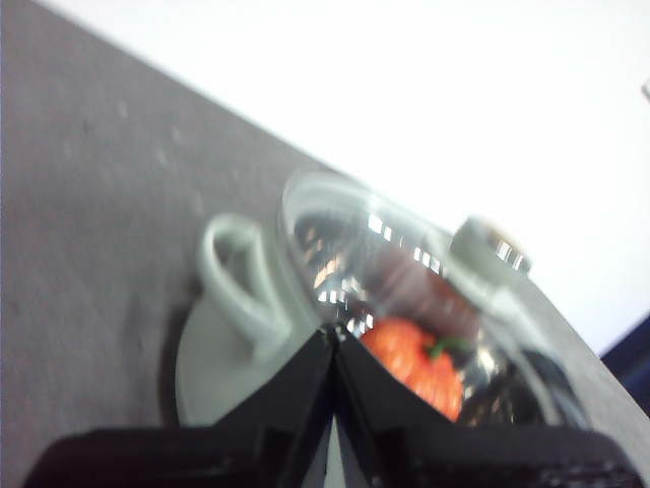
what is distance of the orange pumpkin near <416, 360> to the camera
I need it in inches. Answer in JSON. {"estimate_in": 11.6}
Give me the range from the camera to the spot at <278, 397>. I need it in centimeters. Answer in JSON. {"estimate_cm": 8.9}
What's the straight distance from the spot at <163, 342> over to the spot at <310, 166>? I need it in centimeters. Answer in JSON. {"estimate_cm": 53.7}
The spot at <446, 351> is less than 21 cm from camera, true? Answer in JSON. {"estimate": false}
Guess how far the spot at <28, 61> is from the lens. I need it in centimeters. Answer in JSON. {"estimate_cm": 50.2}
